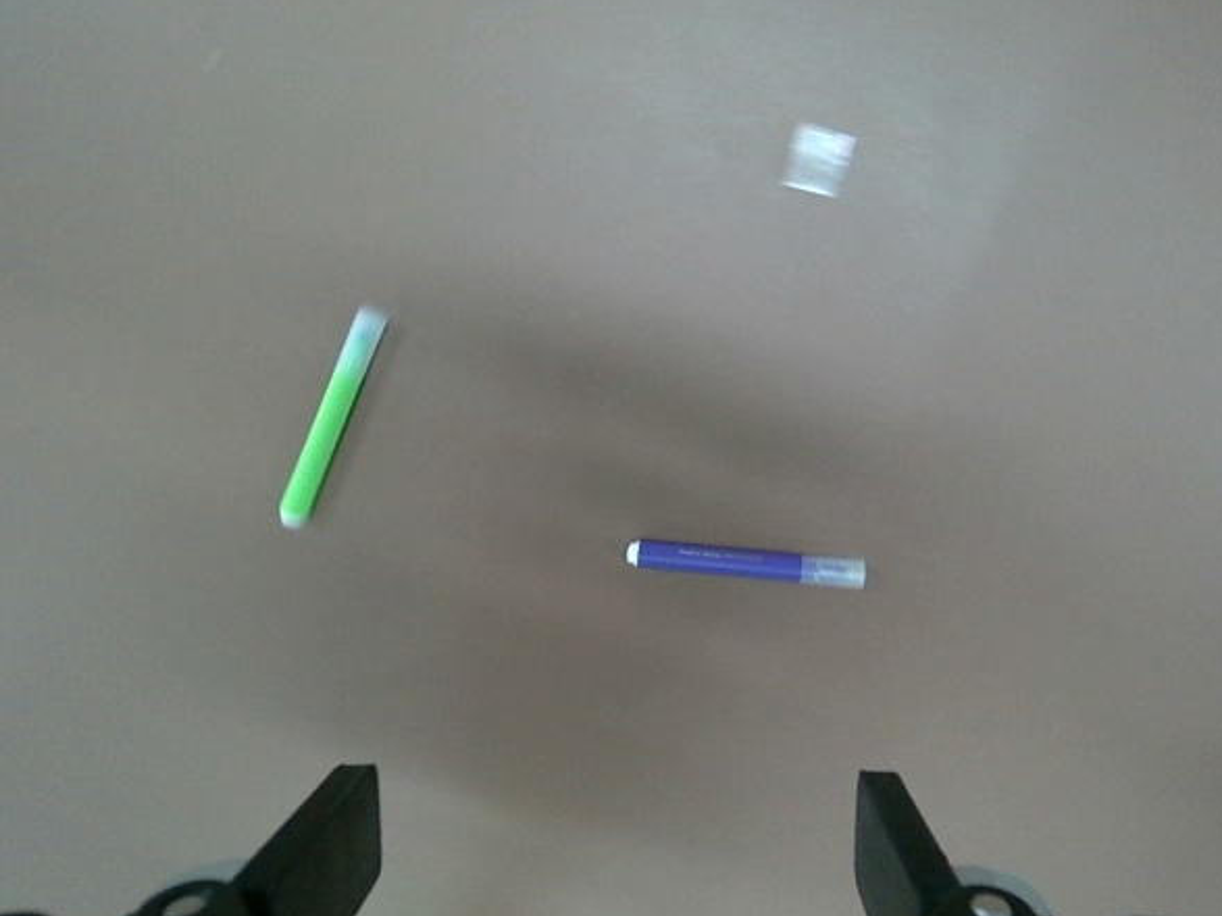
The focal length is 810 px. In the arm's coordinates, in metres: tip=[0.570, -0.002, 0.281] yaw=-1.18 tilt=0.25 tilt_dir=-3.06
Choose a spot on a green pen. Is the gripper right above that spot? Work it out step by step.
Green pen: pixel (367, 327)
Spot straight below the gripper: (694, 421)
Error right in the picture: about -0.177 m
Error up in the picture: about 0.053 m
Picture right, in the arm's axes = (cos(yaw), sin(yaw)) = (cos(-1.18), sin(-1.18)) = (0.381, -0.925)
Picture up, in the arm's axes = (-sin(yaw), cos(yaw)) = (0.925, 0.381)
Move = error right * picture right + error up * picture up = -0.177 * (0.381, -0.925) + 0.053 * (0.925, 0.381) = (-0.018, 0.184) m
Target = tip + move = (0.570, -0.002) + (-0.018, 0.184) = (0.552, 0.182) m
Length of the move = sqrt((-0.018)^2 + 0.184^2) = 0.185 m
Lined up (within 0.02 m)? 0.185 >= 0.02, so no
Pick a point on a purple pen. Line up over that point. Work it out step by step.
Purple pen: pixel (681, 556)
Spot straight below the gripper: (694, 421)
Error right in the picture: about -0.008 m
Error up in the picture: about -0.077 m
Picture right, in the arm's axes = (cos(yaw), sin(yaw)) = (cos(-1.18), sin(-1.18)) = (0.381, -0.925)
Picture up, in the arm's axes = (-sin(yaw), cos(yaw)) = (0.925, 0.381)
Move = error right * picture right + error up * picture up = -0.008 * (0.381, -0.925) + (-0.077) * (0.925, 0.381) = (-0.074, -0.022) m
Target = tip + move = (0.570, -0.002) + (-0.074, -0.022) = (0.496, -0.024) m
Length of the move = sqrt((-0.074)^2 + (-0.022)^2) = 0.077 m
Already lined up (within 0.02 m)? 0.077 >= 0.02, so no
